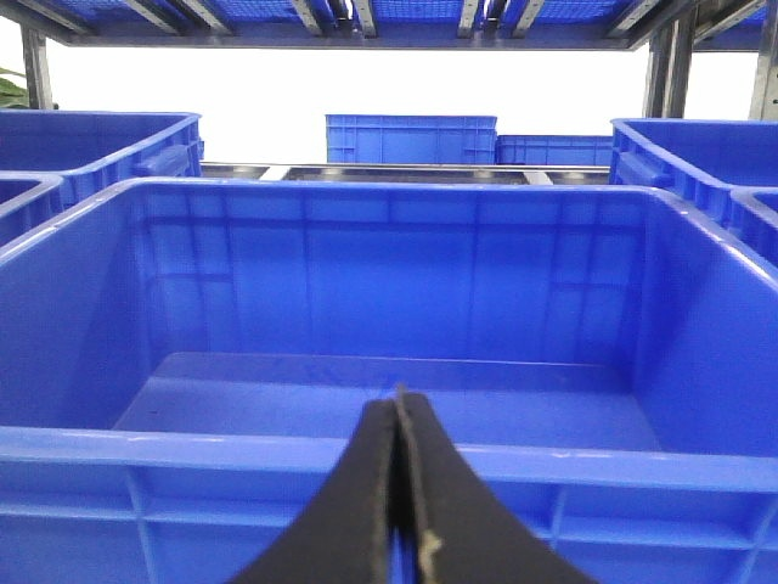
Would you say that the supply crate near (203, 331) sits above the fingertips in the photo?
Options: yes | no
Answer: yes
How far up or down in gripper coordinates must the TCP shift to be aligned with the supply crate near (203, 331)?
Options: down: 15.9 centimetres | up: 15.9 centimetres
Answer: down: 15.9 centimetres
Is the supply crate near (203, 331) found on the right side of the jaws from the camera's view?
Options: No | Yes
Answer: No
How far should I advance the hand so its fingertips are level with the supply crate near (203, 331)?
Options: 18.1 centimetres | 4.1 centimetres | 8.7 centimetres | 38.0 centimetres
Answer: 38.0 centimetres
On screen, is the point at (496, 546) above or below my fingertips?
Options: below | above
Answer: below
